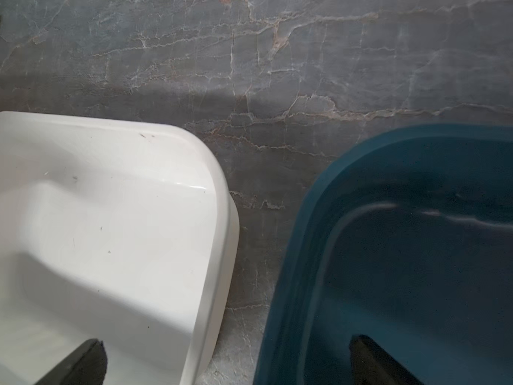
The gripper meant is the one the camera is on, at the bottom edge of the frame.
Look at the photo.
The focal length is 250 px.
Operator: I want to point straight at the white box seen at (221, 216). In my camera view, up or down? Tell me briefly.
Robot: Up, as the camera sees it.
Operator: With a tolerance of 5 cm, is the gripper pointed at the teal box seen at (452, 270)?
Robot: No
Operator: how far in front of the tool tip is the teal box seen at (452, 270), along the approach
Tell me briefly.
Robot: About 4.7 cm.
